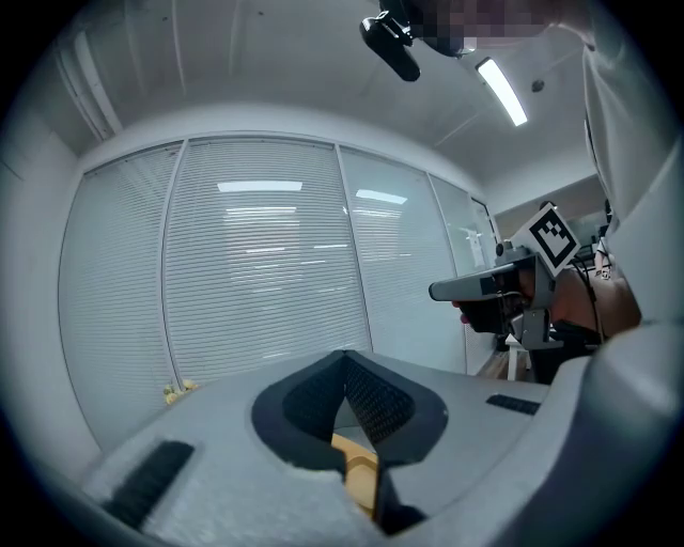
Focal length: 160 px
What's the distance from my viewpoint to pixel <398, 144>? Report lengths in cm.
137 cm
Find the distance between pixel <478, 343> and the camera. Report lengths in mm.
1410 mm
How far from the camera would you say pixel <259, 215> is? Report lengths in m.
0.79 m
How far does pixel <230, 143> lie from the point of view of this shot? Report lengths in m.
0.75 m
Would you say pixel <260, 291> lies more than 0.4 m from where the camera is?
yes
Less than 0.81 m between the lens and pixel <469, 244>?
no
